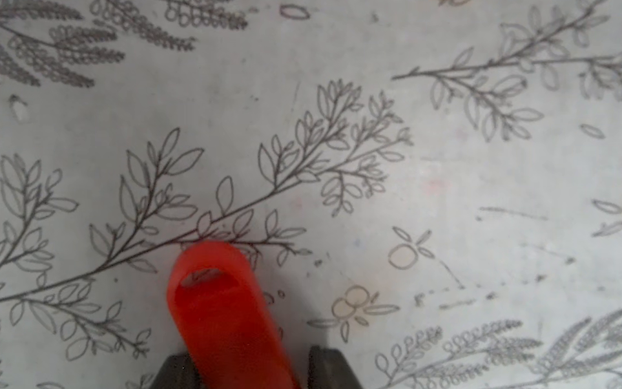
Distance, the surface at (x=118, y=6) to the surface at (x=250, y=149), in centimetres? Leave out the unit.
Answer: 3.2
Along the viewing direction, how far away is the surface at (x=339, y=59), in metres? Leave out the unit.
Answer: 0.075
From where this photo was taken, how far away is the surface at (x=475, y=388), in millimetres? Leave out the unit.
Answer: 113
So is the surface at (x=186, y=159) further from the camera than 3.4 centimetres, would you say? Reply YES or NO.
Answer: YES
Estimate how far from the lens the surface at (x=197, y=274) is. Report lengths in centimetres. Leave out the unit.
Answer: 8.3
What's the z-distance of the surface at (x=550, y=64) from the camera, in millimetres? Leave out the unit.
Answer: 84
